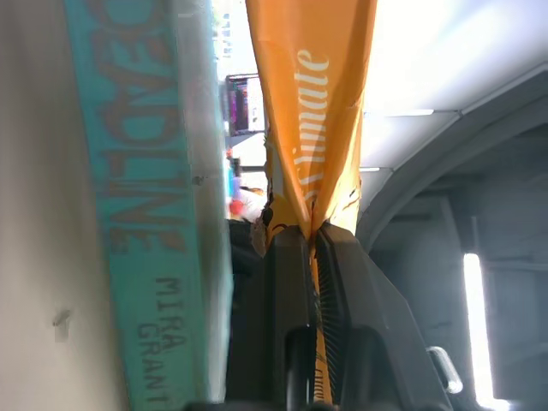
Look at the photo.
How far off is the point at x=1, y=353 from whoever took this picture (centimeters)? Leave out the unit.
6.4
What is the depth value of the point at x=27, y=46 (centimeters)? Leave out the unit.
7.3
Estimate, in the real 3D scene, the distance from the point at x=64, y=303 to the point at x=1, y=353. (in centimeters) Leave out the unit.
2.0
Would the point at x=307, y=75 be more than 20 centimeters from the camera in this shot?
No.
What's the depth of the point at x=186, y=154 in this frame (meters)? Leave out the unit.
0.093
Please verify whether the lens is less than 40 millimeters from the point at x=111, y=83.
No.
